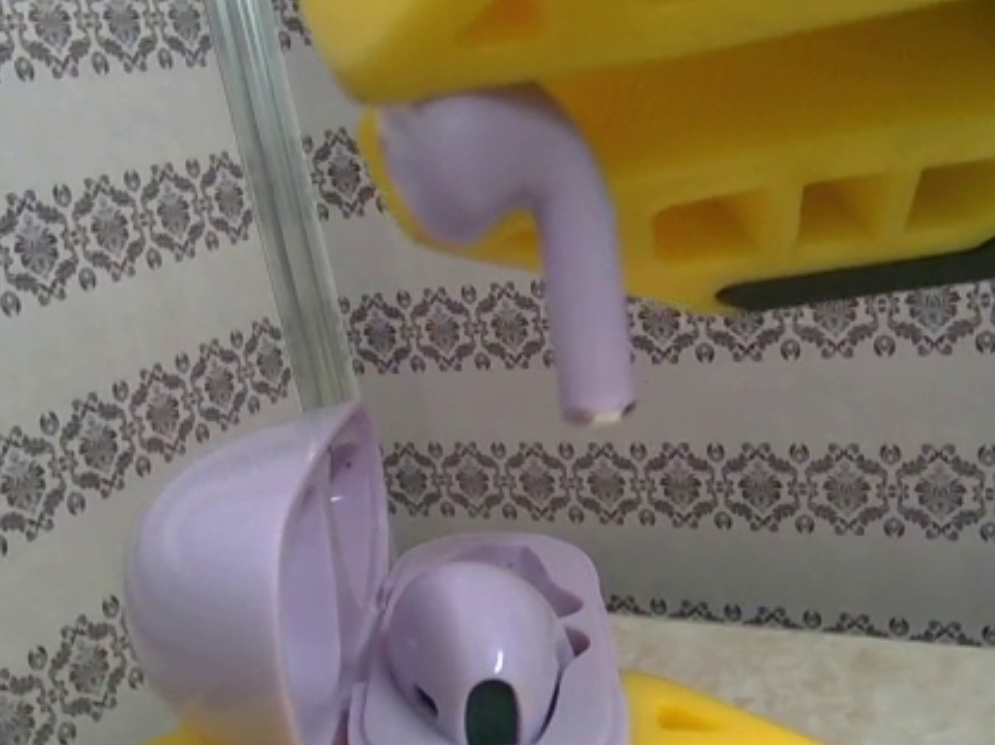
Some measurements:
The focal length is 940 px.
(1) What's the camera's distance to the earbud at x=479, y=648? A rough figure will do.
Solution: 0.06 m
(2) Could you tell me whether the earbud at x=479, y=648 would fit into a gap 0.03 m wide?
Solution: yes
